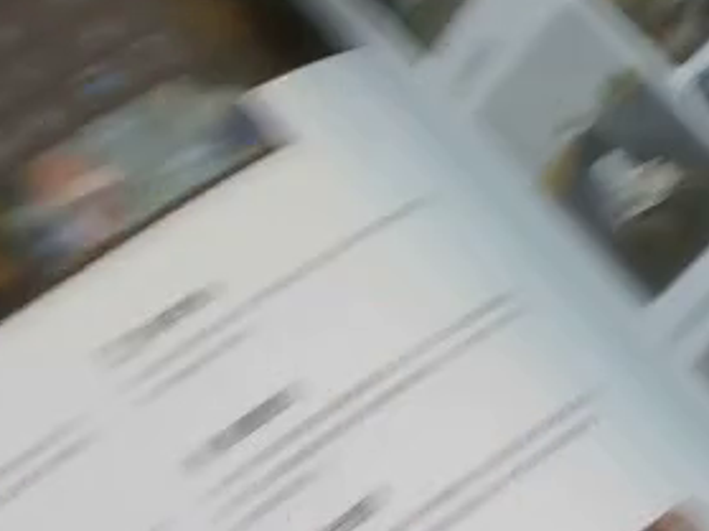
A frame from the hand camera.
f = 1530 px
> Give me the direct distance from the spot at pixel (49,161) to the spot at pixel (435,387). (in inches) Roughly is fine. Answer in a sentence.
The segment joining the spot at pixel (49,161) and the spot at pixel (435,387) has a length of 4 inches.
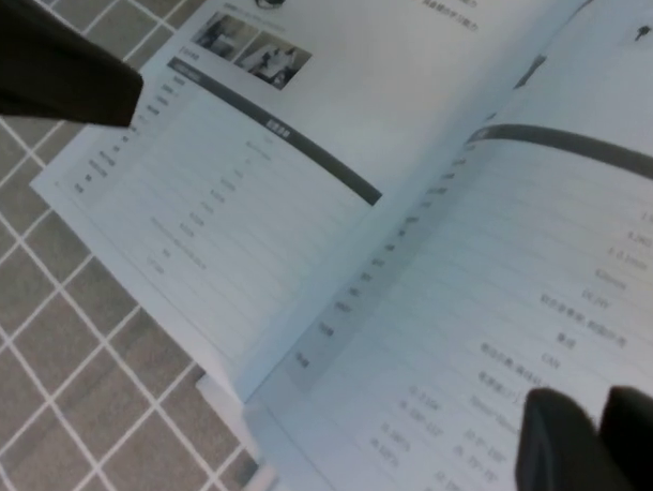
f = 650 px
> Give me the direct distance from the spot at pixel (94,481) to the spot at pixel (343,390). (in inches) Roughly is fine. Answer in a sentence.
The segment joining the spot at pixel (94,481) and the spot at pixel (343,390) has a length of 6 inches.
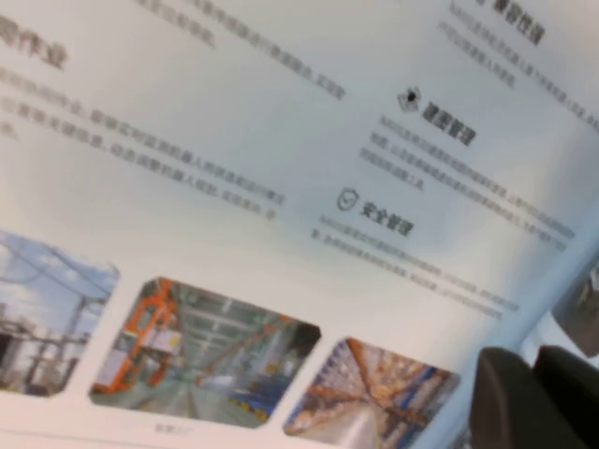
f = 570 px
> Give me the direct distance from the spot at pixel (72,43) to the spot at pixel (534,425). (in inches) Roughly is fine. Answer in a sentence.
The segment joining the spot at pixel (72,43) and the spot at pixel (534,425) has a length of 5 inches.
